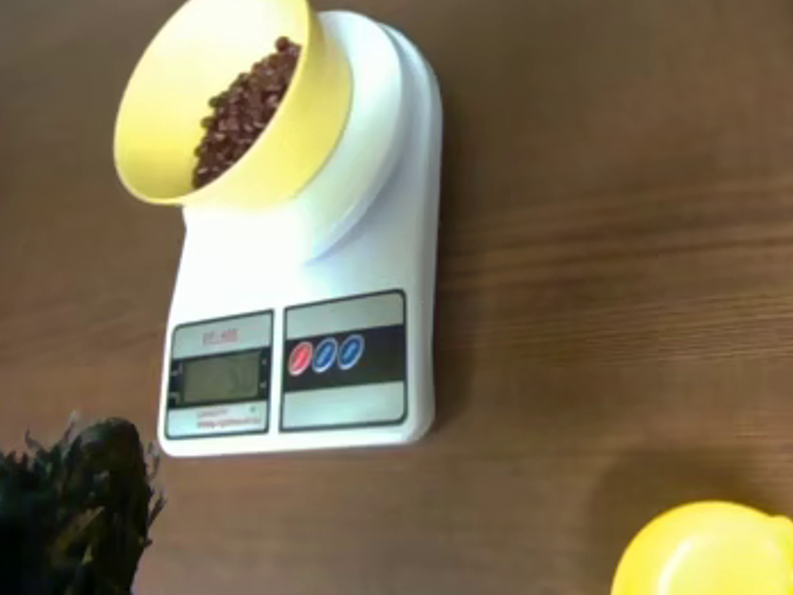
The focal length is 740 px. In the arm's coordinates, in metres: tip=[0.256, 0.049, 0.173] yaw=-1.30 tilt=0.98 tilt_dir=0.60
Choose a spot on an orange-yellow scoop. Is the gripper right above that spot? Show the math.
Orange-yellow scoop: at (718, 555)
Going straight down, the gripper lands at: (735, 524)
Offset right in the image ≈ -0.007 m
Offset up in the image ≈ -0.007 m
Image right, in the arm's axes = (cos(yaw), sin(yaw)) = (cos(-1.30), sin(-1.30)) = (0.267, -0.964)
Image up, in the arm's axes = (-sin(yaw), cos(yaw)) = (0.964, 0.267)
Move = offset right * image right + offset up * image up = -0.007 * (0.267, -0.964) + (-0.007) * (0.964, 0.267) = (-0.009, 0.005) m
New position = tip + move = (0.256, 0.049) + (-0.009, 0.005) = (0.247, 0.054) m
Length of the move = sqrt((-0.009)^2 + 0.005^2) = 0.010 m
Lined up (within 0.02 m)? 0.010 < 0.02, so yes
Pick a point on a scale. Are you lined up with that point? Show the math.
Scale: at (297, 345)
Going straight down, the gripper lands at: (735, 524)
Offset right in the image ≈ -0.186 m
Offset up in the image ≈ 0.079 m
Image right, in the arm's axes = (cos(yaw), sin(yaw)) = (cos(-1.30), sin(-1.30)) = (0.267, -0.964)
Image up, in the arm's axes = (-sin(yaw), cos(yaw)) = (0.964, 0.267)
Move = offset right * image right + offset up * image up = -0.186 * (0.267, -0.964) + 0.079 * (0.964, 0.267) = (0.026, 0.200) m
New position = tip + move = (0.256, 0.049) + (0.026, 0.200) = (0.282, 0.249) m
Length of the move = sqrt(0.026^2 + 0.200^2) = 0.202 m
Lined up (within 0.02 m)? 0.202 >= 0.02, so no
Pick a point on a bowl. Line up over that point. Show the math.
Bowl: at (247, 10)
Going straight down, the gripper lands at: (735, 524)
Offset right in the image ≈ -0.198 m
Offset up in the image ≈ 0.236 m
Image right, in the arm's axes = (cos(yaw), sin(yaw)) = (cos(-1.30), sin(-1.30)) = (0.267, -0.964)
Image up, in the arm's axes = (-sin(yaw), cos(yaw)) = (0.964, 0.267)
Move = offset right * image right + offset up * image up = -0.198 * (0.267, -0.964) + 0.236 * (0.964, 0.267) = (0.175, 0.254) m
New position = tip + move = (0.256, 0.049) + (0.175, 0.254) = (0.431, 0.303) m
Length of the move = sqrt(0.175^2 + 0.254^2) = 0.308 m
Lined up already (within 0.02 m)? 0.308 >= 0.02, so no
